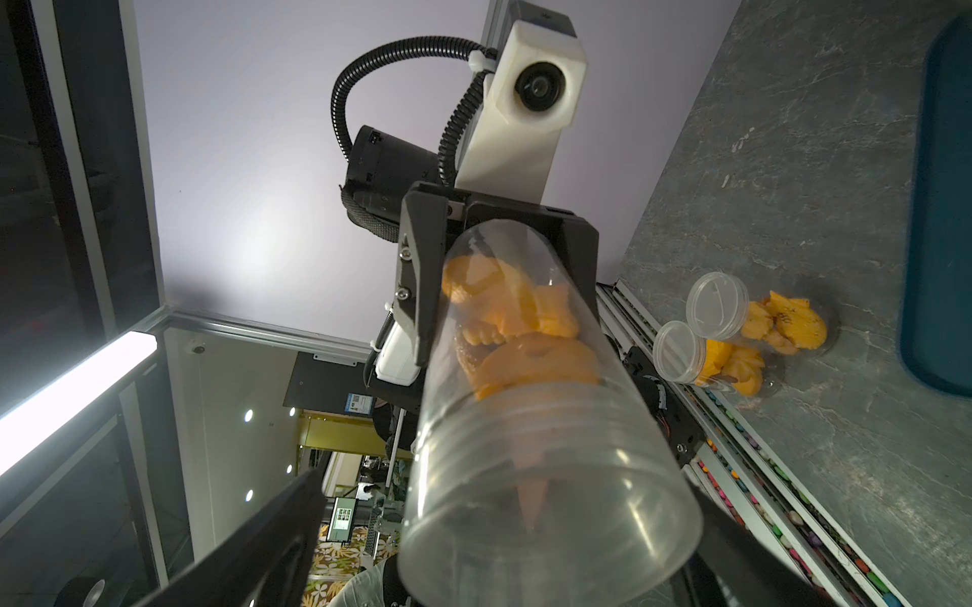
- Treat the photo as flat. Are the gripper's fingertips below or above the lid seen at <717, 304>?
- The gripper's fingertips appear below the lid seen at <717, 304> in the photo.
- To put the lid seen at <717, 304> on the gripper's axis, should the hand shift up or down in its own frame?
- You'd move down.
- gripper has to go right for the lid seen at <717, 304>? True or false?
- True
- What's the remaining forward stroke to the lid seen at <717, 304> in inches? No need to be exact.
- Looks like 9 inches.
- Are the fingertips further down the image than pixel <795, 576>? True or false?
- False.
